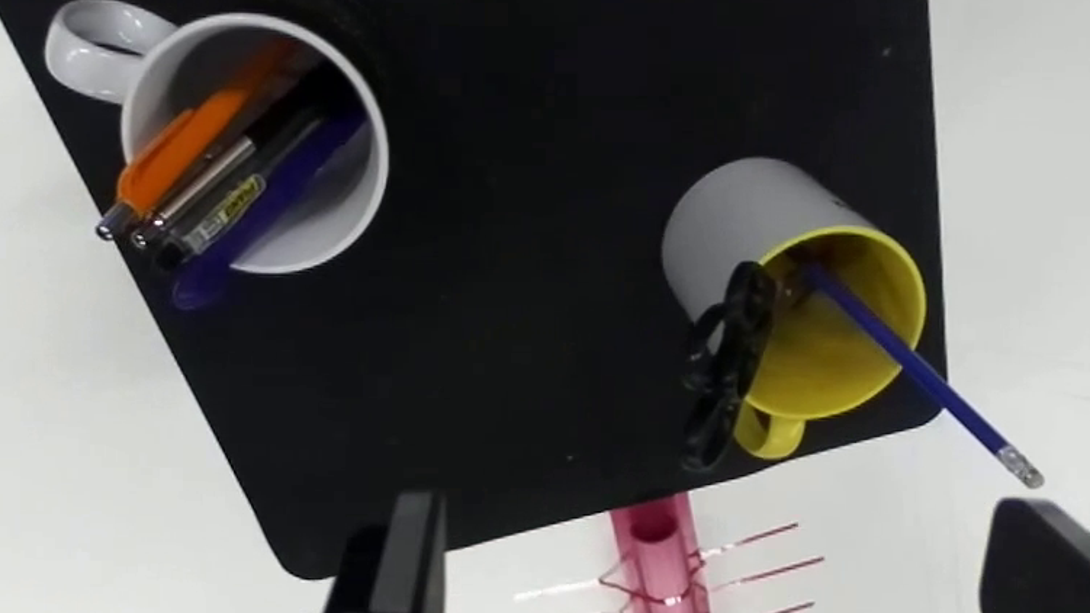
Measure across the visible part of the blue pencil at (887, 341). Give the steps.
Actual size: about 12.5 cm
Edge pixels: (804, 263), (1041, 484)
Size in pixels = sqrt((1041 - 804)^2 + (484 - 263)^2) = 324 px
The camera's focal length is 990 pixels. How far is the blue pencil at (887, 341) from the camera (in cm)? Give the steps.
Distance from the camera = focal length * actual size / size in pixels = 990 * 12.5 / 324 = 38.2 cm
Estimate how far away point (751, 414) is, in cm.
46.7
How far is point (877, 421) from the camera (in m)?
0.525
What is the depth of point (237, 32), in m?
0.362
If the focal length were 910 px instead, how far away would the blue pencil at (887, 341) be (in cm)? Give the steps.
Distance from the camera = focal length * actual size / size in pixels = 910 * 12.5 / 324 = 35.1 cm
